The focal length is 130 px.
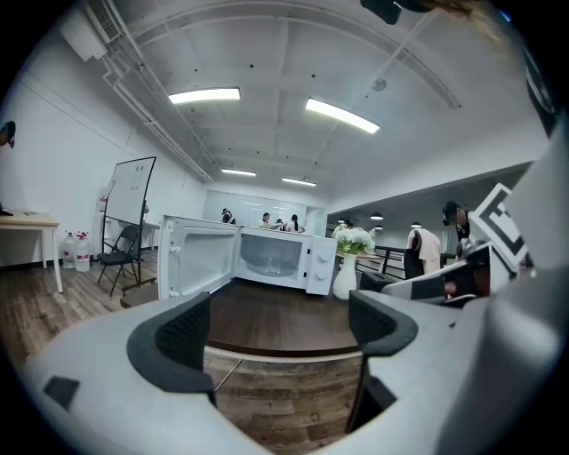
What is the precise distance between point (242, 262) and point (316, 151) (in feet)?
14.521

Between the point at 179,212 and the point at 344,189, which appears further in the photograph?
the point at 344,189

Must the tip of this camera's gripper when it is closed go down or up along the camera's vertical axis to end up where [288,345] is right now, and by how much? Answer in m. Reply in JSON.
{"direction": "down", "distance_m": 0.217}

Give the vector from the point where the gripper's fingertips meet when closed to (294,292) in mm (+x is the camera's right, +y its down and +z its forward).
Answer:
(36, 230, 435)

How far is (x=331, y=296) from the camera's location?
541 millimetres

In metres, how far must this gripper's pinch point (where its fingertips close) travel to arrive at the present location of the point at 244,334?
0.275

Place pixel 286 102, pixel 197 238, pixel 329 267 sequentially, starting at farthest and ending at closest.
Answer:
1. pixel 286 102
2. pixel 329 267
3. pixel 197 238

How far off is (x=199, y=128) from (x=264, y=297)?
15.950ft

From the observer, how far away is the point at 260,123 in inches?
119.00

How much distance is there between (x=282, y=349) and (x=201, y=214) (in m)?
6.033

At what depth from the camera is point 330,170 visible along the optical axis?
4875 mm

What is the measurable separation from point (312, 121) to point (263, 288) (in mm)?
3718

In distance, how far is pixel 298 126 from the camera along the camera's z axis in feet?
9.933

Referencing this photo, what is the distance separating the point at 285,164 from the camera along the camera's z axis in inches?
197.46

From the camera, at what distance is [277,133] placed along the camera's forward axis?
11.139 feet

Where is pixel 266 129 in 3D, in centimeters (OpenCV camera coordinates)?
(-51.1, -275.6, 325.6)

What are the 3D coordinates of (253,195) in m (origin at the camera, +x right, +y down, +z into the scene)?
(-1.268, -1.341, 5.383)

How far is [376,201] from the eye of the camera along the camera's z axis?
10.333 ft

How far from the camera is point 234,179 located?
536.4cm

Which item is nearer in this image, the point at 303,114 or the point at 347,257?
the point at 347,257

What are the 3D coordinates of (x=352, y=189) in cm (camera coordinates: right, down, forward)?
(229.7, -127.8, 417.1)

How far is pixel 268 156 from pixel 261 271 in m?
4.945

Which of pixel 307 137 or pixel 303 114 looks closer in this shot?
pixel 303 114

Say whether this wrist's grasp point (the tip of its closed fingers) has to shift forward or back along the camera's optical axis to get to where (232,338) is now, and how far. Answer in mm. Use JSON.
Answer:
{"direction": "forward", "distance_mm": 132}

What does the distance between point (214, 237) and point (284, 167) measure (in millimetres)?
5431

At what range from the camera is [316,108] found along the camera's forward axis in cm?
156.4

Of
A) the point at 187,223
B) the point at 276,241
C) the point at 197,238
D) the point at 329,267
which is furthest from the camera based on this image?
the point at 276,241
